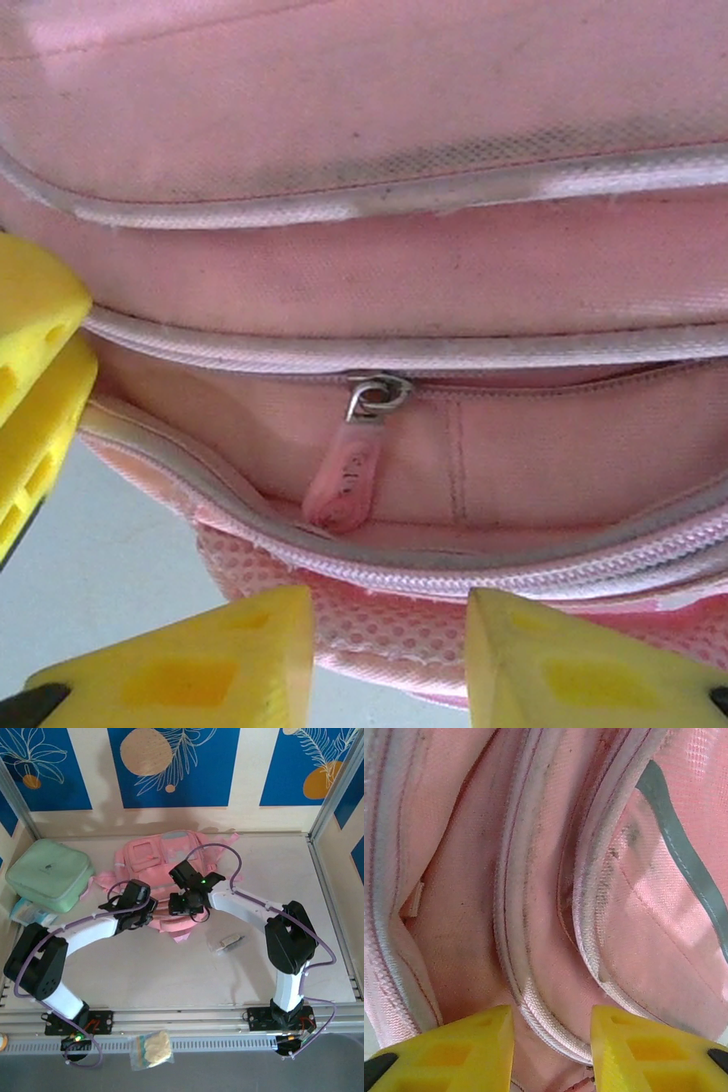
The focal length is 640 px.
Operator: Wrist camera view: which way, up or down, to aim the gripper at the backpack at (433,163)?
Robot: up
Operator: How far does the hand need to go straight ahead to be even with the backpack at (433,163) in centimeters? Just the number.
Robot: 3.8
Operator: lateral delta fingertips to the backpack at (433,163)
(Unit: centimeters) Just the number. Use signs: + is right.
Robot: 0.7
